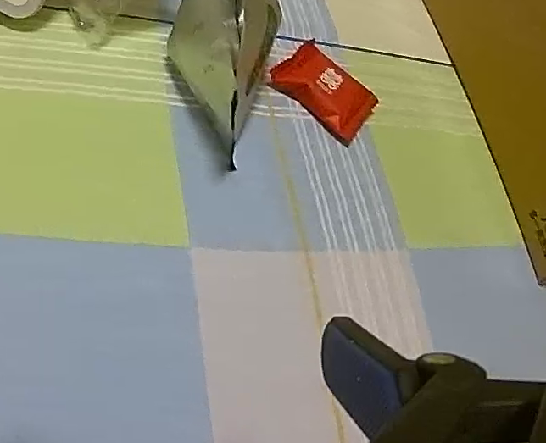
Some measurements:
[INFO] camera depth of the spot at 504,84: 18.5 inches
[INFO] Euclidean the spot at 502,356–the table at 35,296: 11.5 inches
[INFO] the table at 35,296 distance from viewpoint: 11.4 inches
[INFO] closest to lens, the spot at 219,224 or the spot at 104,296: the spot at 104,296
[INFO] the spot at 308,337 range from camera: 13.5 inches
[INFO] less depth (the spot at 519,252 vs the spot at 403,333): the spot at 403,333
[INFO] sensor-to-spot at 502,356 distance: 15.5 inches
